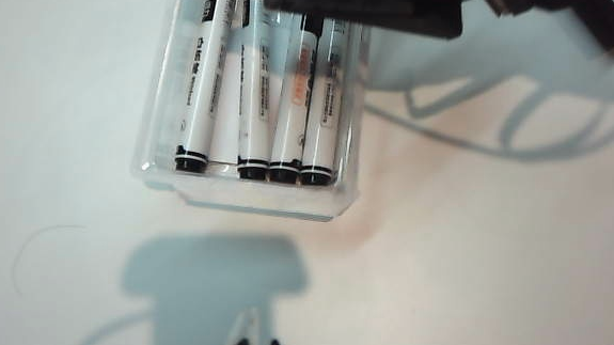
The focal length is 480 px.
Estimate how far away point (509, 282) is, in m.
0.23
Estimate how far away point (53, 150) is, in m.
0.25
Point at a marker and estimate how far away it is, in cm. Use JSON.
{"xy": [197, 127], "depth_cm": 23.8}
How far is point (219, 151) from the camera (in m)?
0.25
